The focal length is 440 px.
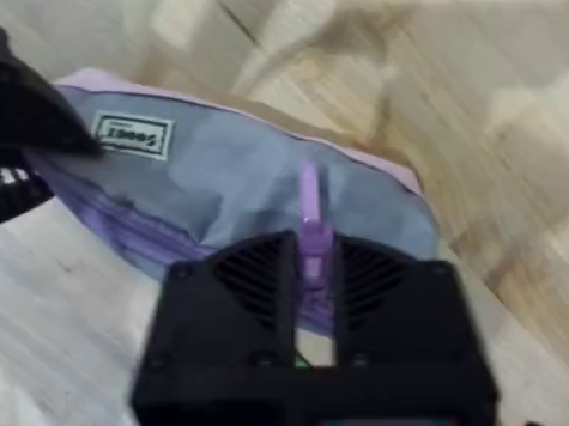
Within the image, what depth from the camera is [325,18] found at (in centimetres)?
23.6

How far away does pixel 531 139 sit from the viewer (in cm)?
24.2

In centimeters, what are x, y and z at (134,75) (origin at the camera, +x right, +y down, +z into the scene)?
(-8.9, -8.2, 26.5)

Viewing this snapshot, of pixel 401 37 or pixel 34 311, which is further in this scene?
pixel 34 311

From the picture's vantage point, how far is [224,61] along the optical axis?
0.831 feet

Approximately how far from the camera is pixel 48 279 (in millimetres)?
330

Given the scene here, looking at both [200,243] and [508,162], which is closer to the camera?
[200,243]

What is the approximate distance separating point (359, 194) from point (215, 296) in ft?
0.367

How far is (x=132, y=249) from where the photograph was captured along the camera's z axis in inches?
7.85

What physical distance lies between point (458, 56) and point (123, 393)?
345 mm

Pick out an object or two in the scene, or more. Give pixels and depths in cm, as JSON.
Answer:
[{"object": "bag", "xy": [242, 177], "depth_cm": 22.1}]

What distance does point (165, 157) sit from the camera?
0.717 ft

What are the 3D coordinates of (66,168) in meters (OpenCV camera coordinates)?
(-0.093, -0.019, 0.193)

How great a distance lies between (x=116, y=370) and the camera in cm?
35.4

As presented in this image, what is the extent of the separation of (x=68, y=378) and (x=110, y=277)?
0.110 metres

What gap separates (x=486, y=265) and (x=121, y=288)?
0.252 meters

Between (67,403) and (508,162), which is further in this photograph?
(67,403)

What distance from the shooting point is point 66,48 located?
26.5 cm
